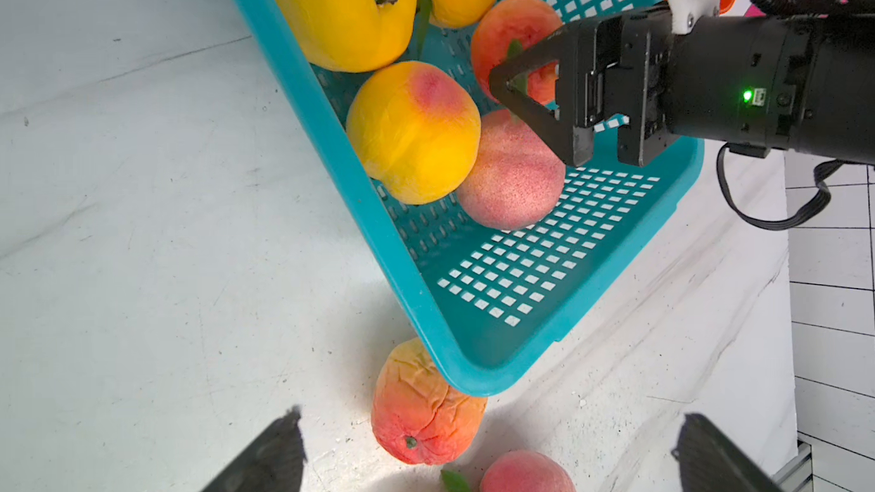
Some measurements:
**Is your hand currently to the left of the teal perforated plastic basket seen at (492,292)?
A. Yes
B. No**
A

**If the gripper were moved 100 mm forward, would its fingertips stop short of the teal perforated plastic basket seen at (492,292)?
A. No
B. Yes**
B

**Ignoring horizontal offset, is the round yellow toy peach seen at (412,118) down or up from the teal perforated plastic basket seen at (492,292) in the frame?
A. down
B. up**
B

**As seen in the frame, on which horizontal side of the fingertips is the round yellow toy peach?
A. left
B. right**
A

